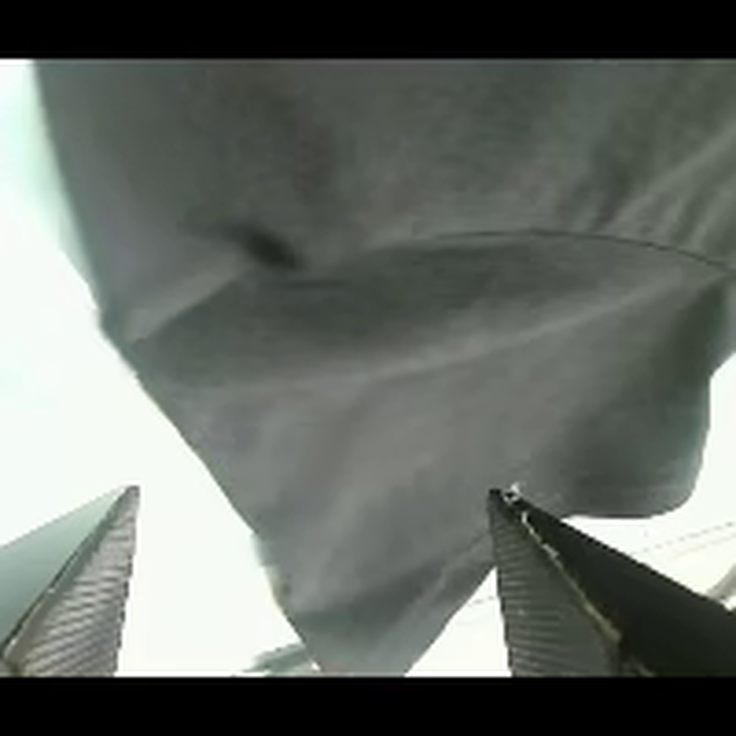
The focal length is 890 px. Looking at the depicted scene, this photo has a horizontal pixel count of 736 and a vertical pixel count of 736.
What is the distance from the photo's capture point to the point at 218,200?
15.2 cm

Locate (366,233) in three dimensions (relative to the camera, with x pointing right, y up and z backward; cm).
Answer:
(0.0, 2.7, -17.8)

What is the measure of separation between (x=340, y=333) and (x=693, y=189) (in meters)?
0.106

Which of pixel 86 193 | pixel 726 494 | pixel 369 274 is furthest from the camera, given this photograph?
pixel 726 494

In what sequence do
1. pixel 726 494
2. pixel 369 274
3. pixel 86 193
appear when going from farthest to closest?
pixel 726 494, pixel 369 274, pixel 86 193

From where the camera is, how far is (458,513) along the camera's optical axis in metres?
0.292

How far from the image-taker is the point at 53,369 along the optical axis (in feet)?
0.513

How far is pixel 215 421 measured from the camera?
0.190m

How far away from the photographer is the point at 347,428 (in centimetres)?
22.3

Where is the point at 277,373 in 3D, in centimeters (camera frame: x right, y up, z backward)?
(-1.9, -0.1, -18.7)

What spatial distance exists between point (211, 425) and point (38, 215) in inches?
2.72

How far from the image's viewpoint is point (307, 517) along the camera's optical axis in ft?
0.786

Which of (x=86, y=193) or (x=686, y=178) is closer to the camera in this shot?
(x=86, y=193)

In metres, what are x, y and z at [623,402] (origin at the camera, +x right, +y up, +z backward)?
(0.088, -0.012, -0.307)

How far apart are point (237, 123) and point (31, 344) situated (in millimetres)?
52

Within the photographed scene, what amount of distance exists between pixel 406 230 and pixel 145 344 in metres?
0.058

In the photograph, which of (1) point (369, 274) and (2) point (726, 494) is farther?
(2) point (726, 494)

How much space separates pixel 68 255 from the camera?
14.2 centimetres

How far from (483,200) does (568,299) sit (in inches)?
2.04

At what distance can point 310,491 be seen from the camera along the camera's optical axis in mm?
232

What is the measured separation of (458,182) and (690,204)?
0.087 m

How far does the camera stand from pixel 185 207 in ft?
0.490
